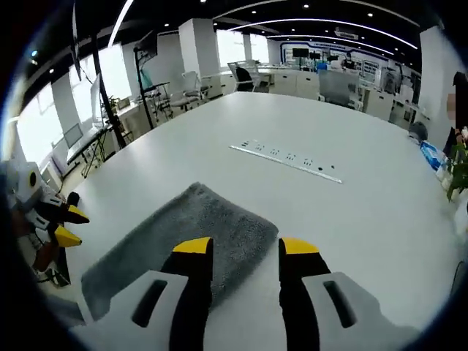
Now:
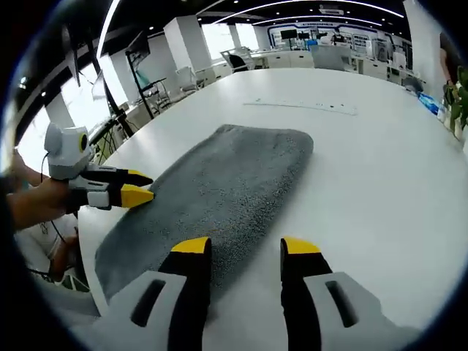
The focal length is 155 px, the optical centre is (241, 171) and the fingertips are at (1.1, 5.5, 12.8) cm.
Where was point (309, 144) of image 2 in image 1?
[273, 233]
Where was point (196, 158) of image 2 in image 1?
[165, 219]
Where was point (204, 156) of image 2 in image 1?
[173, 219]
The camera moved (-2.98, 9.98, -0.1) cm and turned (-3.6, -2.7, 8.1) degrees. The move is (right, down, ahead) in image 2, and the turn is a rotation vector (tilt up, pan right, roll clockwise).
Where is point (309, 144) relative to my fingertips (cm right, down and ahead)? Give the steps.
Match in image 1: (273, 233)
Lens distortion: too large to triangulate
Depth ~ 18.7 cm
Right of the camera ~ 8.9 cm
Down from the camera ~ -3.5 cm
Offset = (right, down, depth) - fingertips = (8.9, -3.5, 18.7) - (1.1, 5.5, 12.8) = (7.8, -9.0, 5.9) cm
Between the fingers? no
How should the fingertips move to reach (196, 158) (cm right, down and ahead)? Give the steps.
Match in image 1: (165, 219)
Lens distortion: too large to triangulate
Depth ~ 21.5 cm
Right of the camera ~ -6.5 cm
Down from the camera ~ -1.8 cm
Offset = (right, down, depth) - fingertips = (-6.5, -1.8, 21.5) - (1.1, 5.5, 12.8) = (-7.6, -7.3, 8.7) cm
Between the fingers? no
